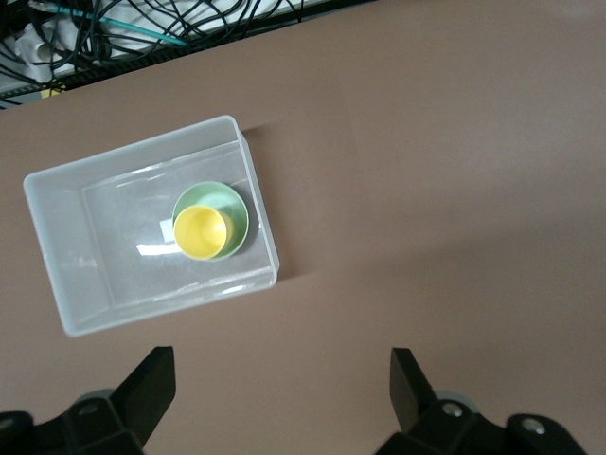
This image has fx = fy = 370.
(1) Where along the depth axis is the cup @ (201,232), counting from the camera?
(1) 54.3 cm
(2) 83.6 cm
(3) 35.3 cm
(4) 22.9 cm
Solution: (1)
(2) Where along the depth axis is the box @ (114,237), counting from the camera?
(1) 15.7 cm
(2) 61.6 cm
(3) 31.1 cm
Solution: (2)
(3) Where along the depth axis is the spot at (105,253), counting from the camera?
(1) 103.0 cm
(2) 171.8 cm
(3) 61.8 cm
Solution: (3)
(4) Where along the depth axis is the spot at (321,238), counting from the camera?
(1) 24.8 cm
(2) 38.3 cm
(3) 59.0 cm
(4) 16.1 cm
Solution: (3)
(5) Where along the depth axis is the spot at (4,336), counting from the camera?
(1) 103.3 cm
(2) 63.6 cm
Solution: (2)
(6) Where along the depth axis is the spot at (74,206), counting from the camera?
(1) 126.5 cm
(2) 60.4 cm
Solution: (2)
